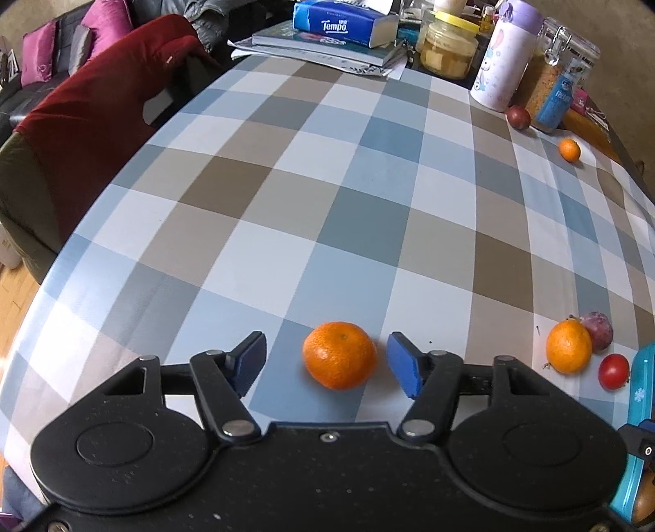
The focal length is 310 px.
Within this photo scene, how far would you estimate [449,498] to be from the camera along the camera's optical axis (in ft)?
0.129

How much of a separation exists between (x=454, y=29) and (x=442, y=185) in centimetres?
31.6

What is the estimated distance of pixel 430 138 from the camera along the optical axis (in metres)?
0.316

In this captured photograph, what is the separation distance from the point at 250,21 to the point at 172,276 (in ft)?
2.348

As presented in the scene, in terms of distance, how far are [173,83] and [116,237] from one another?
0.308 metres

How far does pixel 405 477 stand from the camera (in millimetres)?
46

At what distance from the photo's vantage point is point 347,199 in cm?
25.7

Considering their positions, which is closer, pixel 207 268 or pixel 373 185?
pixel 207 268

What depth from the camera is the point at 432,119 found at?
0.341m

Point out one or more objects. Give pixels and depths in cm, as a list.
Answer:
- small orange mandarin (339, 354): 15.8 cm
- red-covered chair (94, 119): 26.0 cm

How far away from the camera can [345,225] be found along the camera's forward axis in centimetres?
24.3

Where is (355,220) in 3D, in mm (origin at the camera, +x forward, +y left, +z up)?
(246, -21, 37)

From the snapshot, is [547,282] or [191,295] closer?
[191,295]

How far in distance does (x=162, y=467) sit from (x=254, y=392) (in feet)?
0.454

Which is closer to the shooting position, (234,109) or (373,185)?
(373,185)

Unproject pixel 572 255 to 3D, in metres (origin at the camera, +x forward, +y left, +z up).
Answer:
(0.256, -0.262, 0.012)

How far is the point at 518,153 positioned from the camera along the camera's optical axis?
0.332m

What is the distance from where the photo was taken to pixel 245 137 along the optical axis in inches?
11.39
